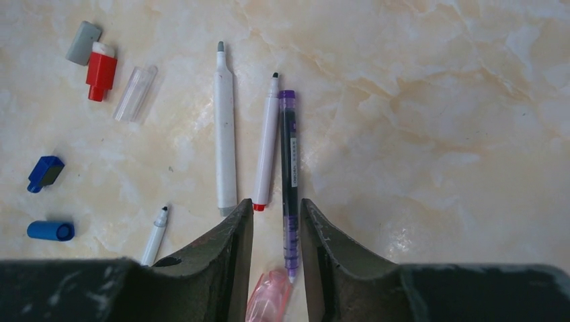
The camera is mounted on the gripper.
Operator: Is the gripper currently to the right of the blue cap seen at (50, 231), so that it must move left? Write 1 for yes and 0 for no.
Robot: 1
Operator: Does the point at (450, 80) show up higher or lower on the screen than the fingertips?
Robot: higher
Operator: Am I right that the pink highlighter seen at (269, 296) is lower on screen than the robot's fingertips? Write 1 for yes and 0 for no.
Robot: 1
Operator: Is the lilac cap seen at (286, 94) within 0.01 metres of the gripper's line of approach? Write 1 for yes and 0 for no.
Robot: 0
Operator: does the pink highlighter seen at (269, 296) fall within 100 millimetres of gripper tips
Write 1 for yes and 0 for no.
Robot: 1
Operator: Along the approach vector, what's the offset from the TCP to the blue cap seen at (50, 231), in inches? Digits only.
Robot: 1.0
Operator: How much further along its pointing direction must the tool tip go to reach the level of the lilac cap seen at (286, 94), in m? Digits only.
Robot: 0.063
